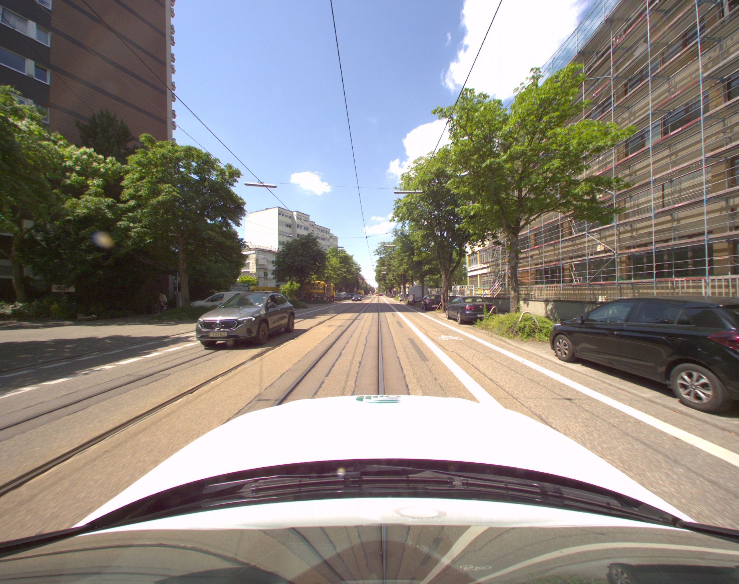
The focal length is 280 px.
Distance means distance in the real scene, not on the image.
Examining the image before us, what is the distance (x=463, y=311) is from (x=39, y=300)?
1033 inches

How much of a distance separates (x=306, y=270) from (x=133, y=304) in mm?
23840

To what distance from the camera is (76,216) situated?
13.9 metres

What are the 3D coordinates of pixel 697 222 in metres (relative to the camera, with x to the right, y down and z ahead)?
(18.09, -3.74, 15.50)

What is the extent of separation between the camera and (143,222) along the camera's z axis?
1501cm

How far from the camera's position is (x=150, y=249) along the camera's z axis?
1703 cm

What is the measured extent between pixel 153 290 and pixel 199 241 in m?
11.3

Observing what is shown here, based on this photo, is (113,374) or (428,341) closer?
(113,374)

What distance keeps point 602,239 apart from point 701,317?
76.2ft

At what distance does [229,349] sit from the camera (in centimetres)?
778

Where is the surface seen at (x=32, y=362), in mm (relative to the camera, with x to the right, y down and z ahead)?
(-8421, 1754, 6808)

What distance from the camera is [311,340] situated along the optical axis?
908cm

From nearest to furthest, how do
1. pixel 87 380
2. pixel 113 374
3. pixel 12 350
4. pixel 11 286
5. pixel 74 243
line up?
pixel 87 380, pixel 113 374, pixel 12 350, pixel 74 243, pixel 11 286

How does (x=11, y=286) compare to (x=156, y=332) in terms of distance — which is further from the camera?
(x=11, y=286)

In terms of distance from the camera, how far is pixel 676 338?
3863mm

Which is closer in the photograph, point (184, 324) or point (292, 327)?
point (292, 327)

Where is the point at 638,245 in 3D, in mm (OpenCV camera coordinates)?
(18404, -3119, 19259)

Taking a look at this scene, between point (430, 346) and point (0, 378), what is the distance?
9320mm

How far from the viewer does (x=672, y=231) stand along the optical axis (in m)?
16.5

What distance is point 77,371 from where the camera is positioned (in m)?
5.89

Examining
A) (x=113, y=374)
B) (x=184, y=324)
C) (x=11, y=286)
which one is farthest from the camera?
(x=11, y=286)

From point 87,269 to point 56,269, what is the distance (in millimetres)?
1192

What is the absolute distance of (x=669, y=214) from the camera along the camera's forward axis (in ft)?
54.3
